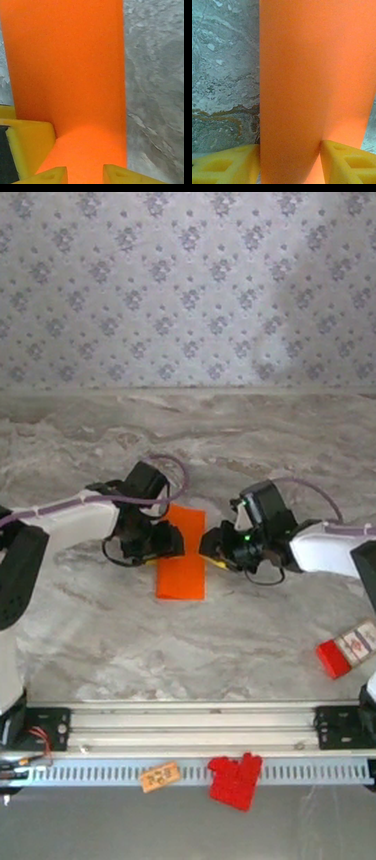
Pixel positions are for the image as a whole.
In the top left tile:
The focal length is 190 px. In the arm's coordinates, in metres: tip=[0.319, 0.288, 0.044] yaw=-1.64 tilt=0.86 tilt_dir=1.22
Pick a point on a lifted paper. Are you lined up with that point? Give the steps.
Lifted paper: pixel (63, 56)
Spot straight below the gripper: (119, 156)
Error right in the picture ≈ -0.038 m
Error up in the picture ≈ 0.056 m
Picture right, in the arm's axes = (cos(yaw), sin(yaw)) = (cos(-1.64), sin(-1.64)) = (-0.069, -0.998)
Picture up, in the arm's axes = (-sin(yaw), cos(yaw)) = (0.998, -0.069)
Move = error right × picture right + error up × picture up = -0.038 × (-0.069, -0.998) + 0.056 × (0.998, -0.069) = (0.059, 0.034) m
Target = tip + move = (0.319, 0.288) + (0.059, 0.034) = (0.378, 0.322) m
Length of the move = √(0.059² + 0.034²) = 0.068 m
Lined up (within 0.02 m)? 0.068 ≥ 0.02, so no
